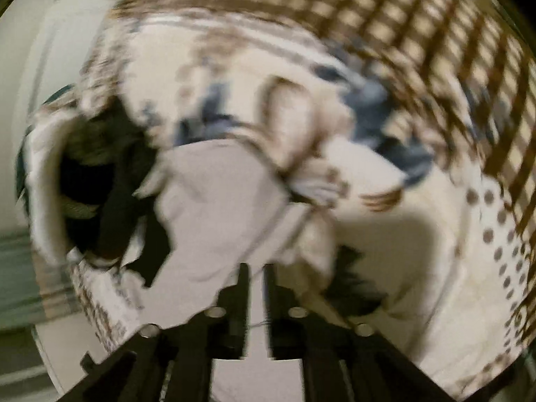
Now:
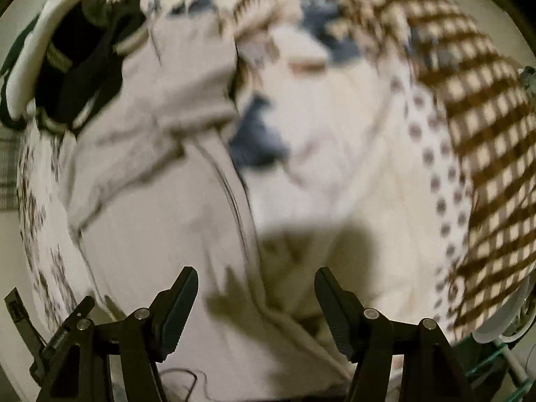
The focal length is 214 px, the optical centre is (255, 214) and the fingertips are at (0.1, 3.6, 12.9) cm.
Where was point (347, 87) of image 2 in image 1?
[426, 211]
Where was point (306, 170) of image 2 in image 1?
[402, 305]
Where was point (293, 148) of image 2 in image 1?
[389, 292]
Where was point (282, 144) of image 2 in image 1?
[378, 291]
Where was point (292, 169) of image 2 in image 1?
[390, 306]
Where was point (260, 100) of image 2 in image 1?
[347, 250]
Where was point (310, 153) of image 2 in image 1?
[404, 292]
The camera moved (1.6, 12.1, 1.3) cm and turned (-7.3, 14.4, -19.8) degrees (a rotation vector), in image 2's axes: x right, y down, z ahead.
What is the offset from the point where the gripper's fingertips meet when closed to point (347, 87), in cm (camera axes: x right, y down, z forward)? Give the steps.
Match in image 1: (426, 211)
Lens distortion: too large to triangulate
Estimated depth ≈ 13.6 cm
Right of the camera ≈ 7.2 cm
Down from the camera ≈ -10.0 cm
Offset = (right, down, depth) − fingertips = (7.2, -10.0, 13.6) − (0.1, 3.6, 12.9) = (7.1, -13.6, 0.7) cm
Between the fingers? no
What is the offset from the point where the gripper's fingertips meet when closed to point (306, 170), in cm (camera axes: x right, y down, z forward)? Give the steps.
Match in image 1: (402, 305)
Lens distortion: too large to triangulate
Estimated depth ≈ 15.5 cm
Right of the camera ≈ 3.8 cm
Down from the camera ≈ -3.3 cm
Offset = (right, down, depth) − fingertips = (3.8, -3.3, 15.5) − (0.1, 3.6, 12.9) = (3.7, -6.9, 2.6) cm
Between the fingers? no
